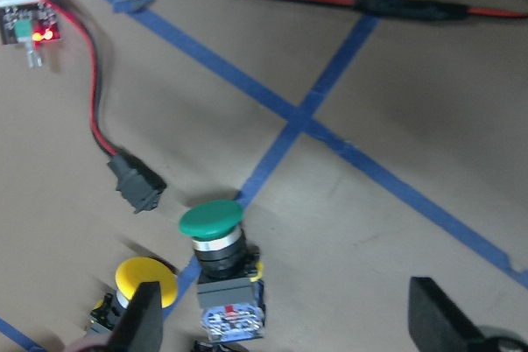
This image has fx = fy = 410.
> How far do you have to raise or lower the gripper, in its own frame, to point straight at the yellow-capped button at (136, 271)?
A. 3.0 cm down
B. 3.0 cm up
A
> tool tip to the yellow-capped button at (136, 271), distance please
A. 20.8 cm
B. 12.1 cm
B
